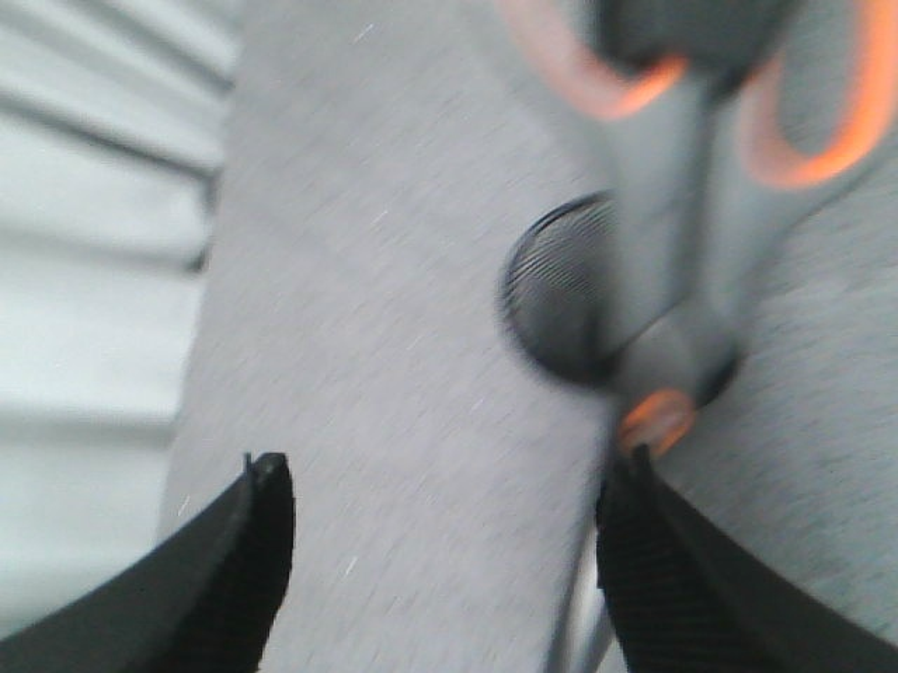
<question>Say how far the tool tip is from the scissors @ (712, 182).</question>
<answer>5.4 inches</answer>
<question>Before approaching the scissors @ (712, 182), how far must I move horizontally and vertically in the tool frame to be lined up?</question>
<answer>right by 3.1 inches / up by 1.4 inches</answer>
